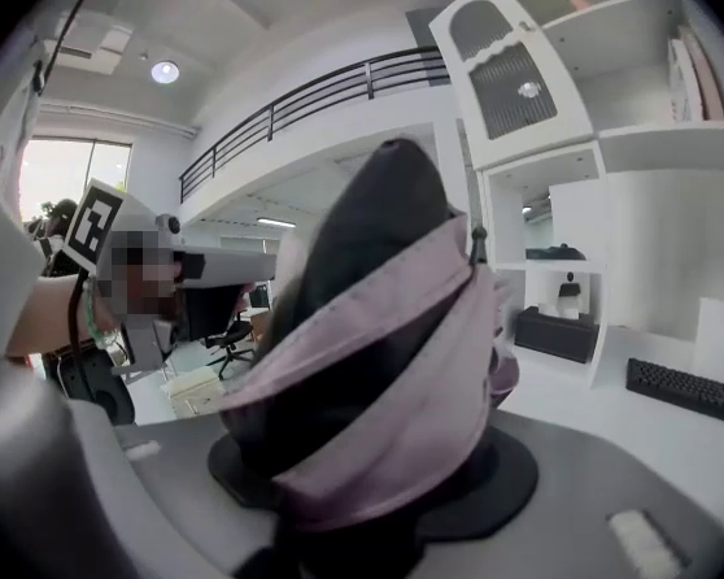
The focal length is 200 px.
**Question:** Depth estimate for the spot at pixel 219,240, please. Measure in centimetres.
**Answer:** 424 cm

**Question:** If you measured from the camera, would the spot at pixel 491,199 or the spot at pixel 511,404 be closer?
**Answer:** the spot at pixel 511,404

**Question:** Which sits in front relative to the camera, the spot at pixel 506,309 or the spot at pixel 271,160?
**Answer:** the spot at pixel 506,309

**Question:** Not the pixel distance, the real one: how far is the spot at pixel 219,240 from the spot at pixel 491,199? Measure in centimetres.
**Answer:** 552 cm

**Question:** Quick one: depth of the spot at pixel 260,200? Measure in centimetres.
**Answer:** 352 cm

